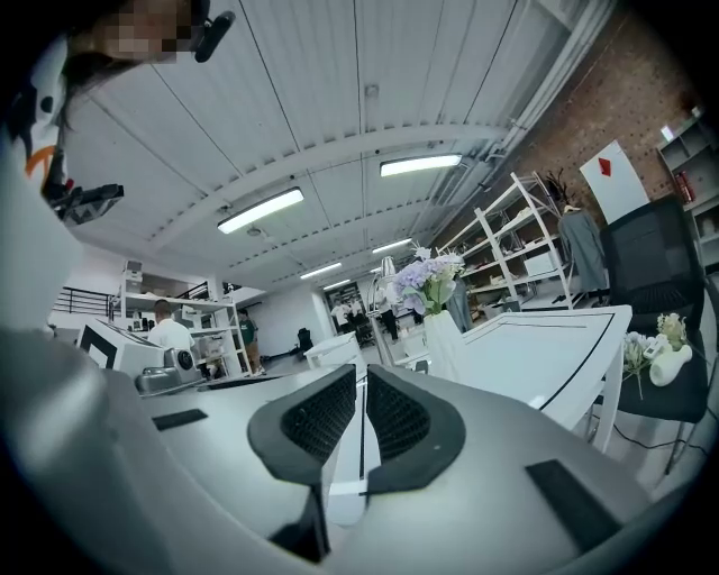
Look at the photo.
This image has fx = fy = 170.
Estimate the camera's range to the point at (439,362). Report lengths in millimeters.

266 mm.

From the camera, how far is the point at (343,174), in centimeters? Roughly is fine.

215 cm.

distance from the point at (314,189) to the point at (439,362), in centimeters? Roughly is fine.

261 cm.

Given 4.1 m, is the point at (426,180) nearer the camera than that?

Yes.

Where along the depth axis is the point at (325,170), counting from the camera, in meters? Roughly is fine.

1.97 m.

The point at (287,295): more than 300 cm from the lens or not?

Yes.

